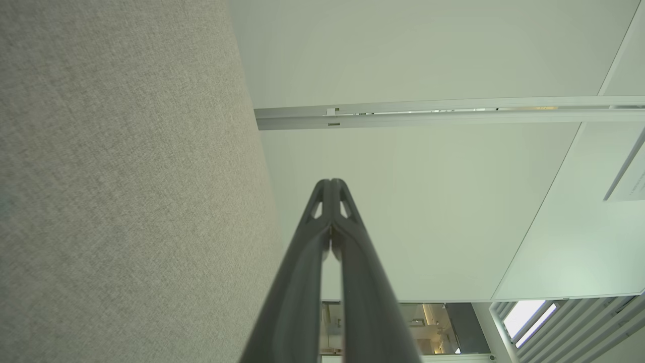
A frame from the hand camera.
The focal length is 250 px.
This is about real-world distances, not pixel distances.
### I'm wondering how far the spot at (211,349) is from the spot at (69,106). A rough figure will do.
Approximately 30 centimeters.

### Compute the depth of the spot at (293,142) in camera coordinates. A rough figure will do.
Approximately 76 centimeters.

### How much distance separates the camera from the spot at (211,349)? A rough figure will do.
Approximately 29 centimeters.

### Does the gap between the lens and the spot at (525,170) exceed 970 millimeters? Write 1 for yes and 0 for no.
0

